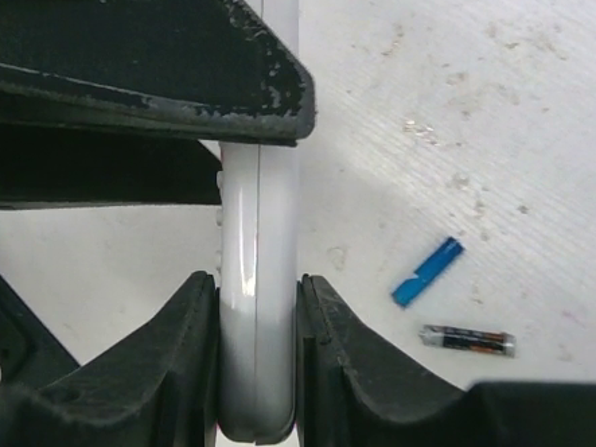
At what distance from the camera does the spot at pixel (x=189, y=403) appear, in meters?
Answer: The camera is 0.090 m from the spot at pixel (x=189, y=403).
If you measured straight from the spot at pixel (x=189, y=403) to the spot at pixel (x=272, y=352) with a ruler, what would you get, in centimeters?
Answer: My estimate is 3.0 cm.
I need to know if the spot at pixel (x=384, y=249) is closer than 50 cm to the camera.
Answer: Yes
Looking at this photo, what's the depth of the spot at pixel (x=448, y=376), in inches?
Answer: The camera is 11.4 in from the spot at pixel (x=448, y=376).
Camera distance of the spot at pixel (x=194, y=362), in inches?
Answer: The camera is 3.8 in from the spot at pixel (x=194, y=362).
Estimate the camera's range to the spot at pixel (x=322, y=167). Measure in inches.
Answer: I'd estimate 12.6 in.
